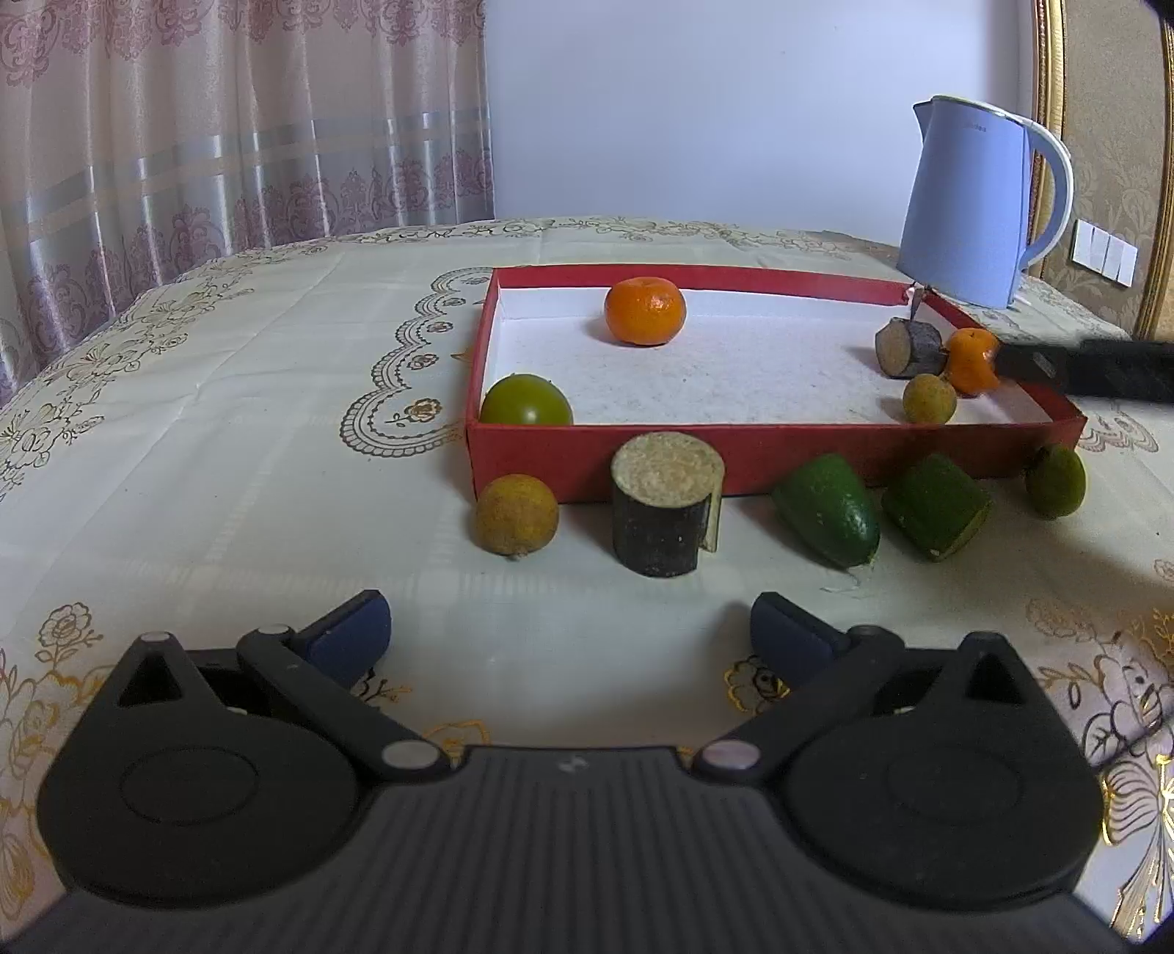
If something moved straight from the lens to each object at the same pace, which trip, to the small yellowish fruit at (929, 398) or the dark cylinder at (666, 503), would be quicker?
the dark cylinder
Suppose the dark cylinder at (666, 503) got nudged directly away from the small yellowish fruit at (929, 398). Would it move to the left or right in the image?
left
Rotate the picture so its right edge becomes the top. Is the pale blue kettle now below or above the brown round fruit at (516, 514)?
above
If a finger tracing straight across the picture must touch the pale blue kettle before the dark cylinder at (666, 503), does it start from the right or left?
right
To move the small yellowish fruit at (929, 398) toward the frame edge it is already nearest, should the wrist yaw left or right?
left
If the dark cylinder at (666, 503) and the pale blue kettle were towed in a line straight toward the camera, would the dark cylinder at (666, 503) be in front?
yes
